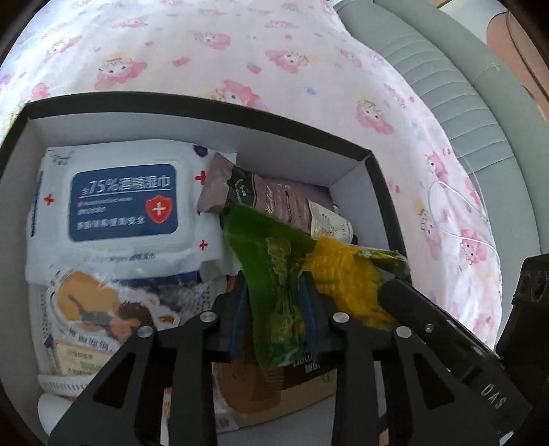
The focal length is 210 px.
Q1. From where this photo was taken, how far away is the crowded black box located at (x=206, y=106)? No need to be exact.
A1. 110 mm.

Q2. Tell me the distance from the viewpoint to the wipes pack located at (x=124, y=202). No need to be exact.
A2. 100 mm.

Q3. Which of the corn packet located at (x=292, y=271) and the point at (x=120, y=86) is the camera farther from?
A3. The point at (x=120, y=86).

Q4. is the point at (x=302, y=222) behind the point at (x=388, y=344) depth-wise
A4. Yes.

Q5. How far from the camera would you say the point at (x=168, y=63) is? No need to be exact.
A5. 208 mm.

Q6. how far away is the wipes pack located at (x=124, y=202) from the crowded black box located at (x=206, y=106)
No need to be exact.
A6. 75 mm.

